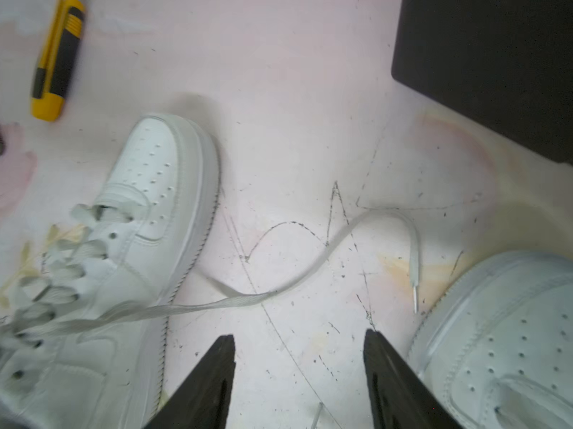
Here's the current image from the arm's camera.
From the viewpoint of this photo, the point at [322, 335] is 7.6 in away.
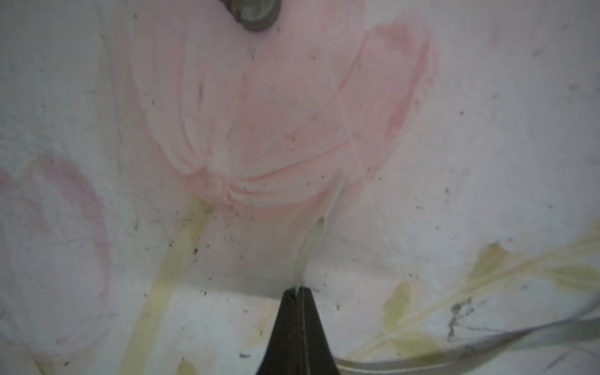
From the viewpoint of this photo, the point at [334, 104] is 3.2 in away.
